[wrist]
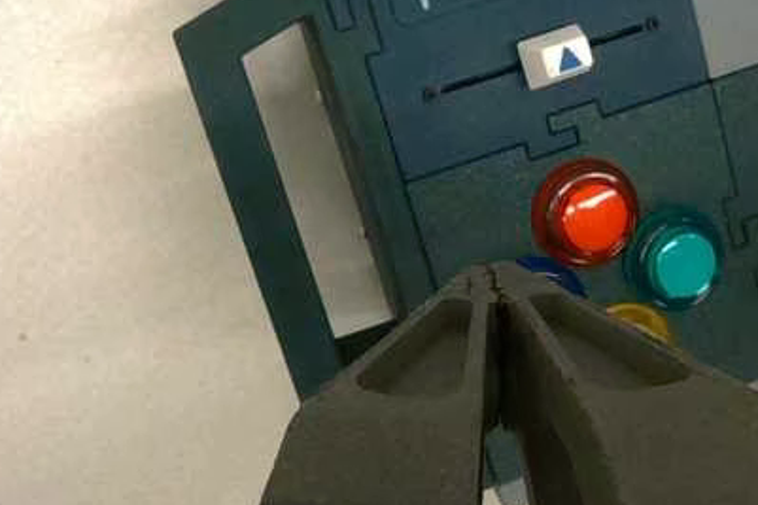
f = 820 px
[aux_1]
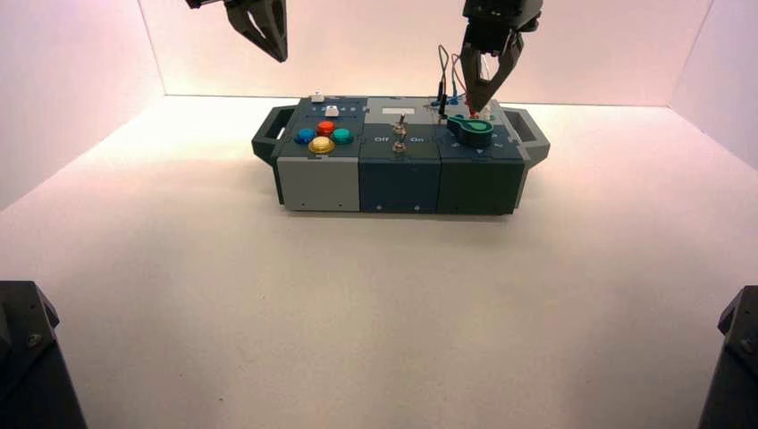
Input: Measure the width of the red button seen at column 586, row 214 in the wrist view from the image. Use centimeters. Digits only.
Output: 3.2
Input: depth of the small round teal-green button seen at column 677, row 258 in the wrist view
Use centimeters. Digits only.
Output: 24.3
